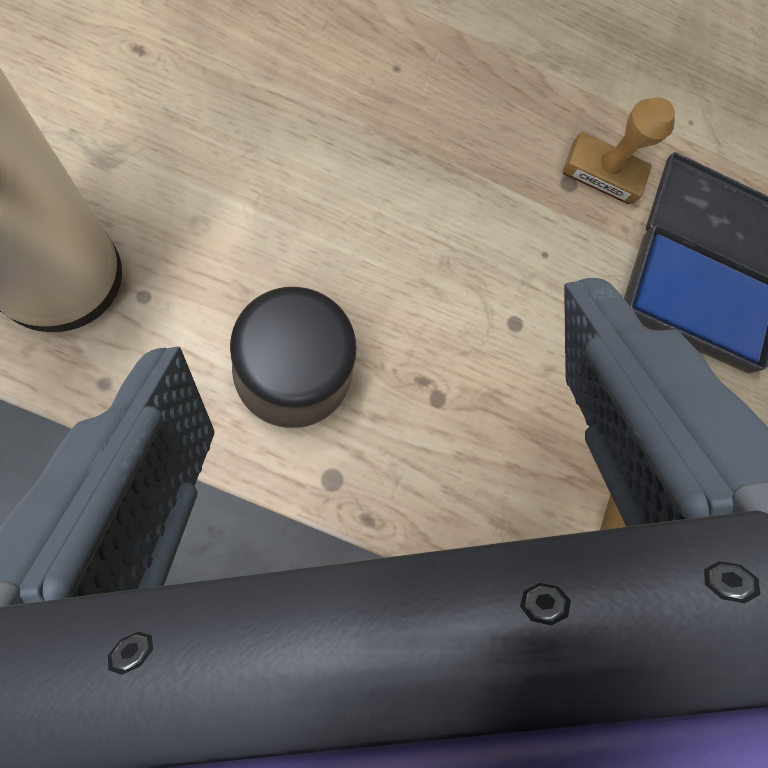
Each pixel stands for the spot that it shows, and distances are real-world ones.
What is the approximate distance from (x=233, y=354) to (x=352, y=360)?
2.51 inches

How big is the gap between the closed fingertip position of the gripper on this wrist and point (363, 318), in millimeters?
250

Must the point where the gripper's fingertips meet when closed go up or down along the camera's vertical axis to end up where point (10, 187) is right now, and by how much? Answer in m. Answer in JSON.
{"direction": "up", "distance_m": 0.073}

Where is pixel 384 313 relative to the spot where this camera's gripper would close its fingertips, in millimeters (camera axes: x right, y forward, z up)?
(2, 250, 42)

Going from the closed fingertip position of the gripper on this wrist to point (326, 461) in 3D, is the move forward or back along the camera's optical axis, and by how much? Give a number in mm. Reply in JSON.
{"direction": "forward", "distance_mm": 223}

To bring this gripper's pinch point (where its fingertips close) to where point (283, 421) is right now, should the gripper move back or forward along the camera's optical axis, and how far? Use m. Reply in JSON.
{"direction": "forward", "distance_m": 0.206}

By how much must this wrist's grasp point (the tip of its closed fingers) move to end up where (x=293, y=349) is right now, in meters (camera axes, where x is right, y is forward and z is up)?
(-0.047, 0.167, 0.013)

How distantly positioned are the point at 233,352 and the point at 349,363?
6.2cm

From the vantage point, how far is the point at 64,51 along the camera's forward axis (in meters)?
0.406

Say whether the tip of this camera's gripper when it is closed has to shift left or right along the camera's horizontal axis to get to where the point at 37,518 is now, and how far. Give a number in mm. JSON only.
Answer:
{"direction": "left", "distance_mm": 56}

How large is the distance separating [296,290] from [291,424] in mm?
86

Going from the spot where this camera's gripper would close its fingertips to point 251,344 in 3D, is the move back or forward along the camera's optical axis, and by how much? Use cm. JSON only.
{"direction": "forward", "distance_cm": 16.4}

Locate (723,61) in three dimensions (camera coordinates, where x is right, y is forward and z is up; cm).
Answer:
(28.3, 49.8, 26.9)

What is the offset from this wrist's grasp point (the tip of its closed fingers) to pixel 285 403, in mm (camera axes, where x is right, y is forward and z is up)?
(-51, 164, -16)

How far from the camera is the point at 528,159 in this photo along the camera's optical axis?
1.467ft

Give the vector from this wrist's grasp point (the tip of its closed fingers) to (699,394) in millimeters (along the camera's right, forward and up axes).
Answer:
(53, -57, -7)

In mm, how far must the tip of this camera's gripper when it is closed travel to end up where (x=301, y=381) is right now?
170

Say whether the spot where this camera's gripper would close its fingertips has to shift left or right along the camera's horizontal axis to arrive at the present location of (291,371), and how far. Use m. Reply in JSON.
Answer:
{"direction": "left", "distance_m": 0.047}

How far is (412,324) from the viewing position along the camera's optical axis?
0.405 m

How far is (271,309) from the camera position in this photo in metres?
0.323
